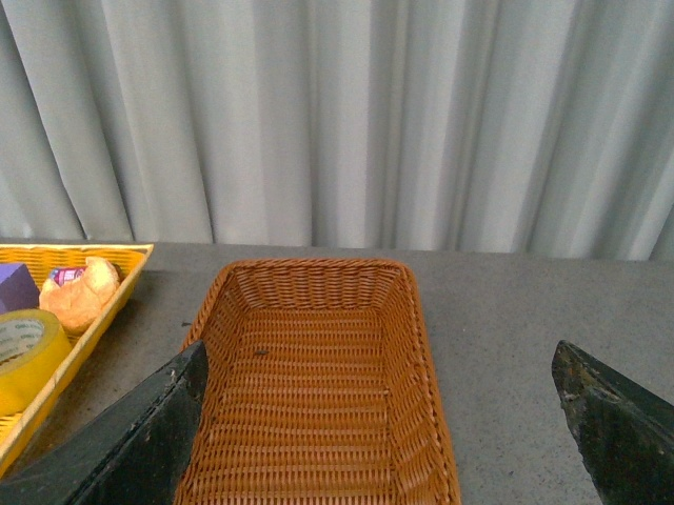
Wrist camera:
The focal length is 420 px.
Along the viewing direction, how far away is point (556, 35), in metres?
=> Depth: 0.530m.
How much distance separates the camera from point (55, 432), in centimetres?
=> It's roughly 40.2cm from the lens.
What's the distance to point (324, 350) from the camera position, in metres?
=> Roughly 0.482m from the viewpoint.
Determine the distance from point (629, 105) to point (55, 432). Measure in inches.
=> Looks like 31.0in.
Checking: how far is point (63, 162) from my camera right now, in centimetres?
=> The depth is 63.2cm.
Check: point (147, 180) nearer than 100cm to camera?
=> yes
